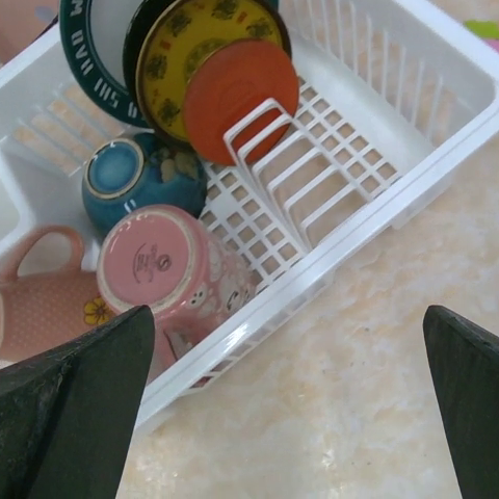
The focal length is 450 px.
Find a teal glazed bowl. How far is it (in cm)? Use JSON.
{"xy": [139, 174], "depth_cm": 39.4}
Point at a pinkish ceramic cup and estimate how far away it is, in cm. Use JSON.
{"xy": [32, 311], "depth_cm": 32.3}
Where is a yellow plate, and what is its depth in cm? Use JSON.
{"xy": [198, 25], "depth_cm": 37.0}
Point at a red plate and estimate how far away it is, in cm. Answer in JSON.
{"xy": [246, 73], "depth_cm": 39.2}
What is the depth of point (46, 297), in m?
0.334
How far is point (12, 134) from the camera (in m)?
0.402
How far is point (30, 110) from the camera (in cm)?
39.5
